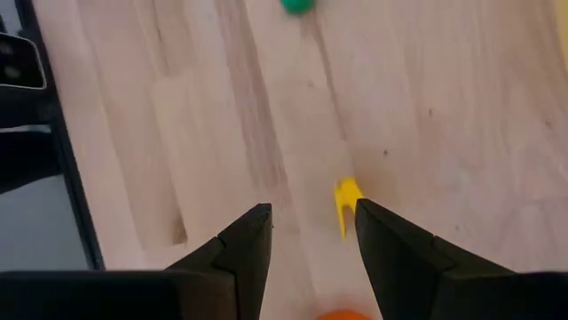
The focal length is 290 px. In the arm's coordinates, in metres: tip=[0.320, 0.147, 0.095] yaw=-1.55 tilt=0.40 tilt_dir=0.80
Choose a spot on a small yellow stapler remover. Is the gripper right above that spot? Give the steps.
Small yellow stapler remover: pixel (345, 204)
Going straight down, the gripper lands at: (338, 178)
Error right in the picture ~ 0.007 m
Error up in the picture ~ -0.015 m
Picture right, in the arm's axes = (cos(yaw), sin(yaw)) = (cos(-1.55), sin(-1.55)) = (0.021, -1.000)
Picture up, in the arm's axes = (-sin(yaw), cos(yaw)) = (1.000, 0.021)
Move = error right * picture right + error up * picture up = 0.007 * (0.021, -1.000) + (-0.015) * (1.000, 0.021) = (-0.015, -0.007) m
New position = tip + move = (0.320, 0.147) + (-0.015, -0.007) = (0.305, 0.140) m
Length of the move = sqrt((-0.015)**2 + (-0.007)**2) = 0.017 m
Lined up (within 0.02 m)? 0.017 < 0.02, so yes
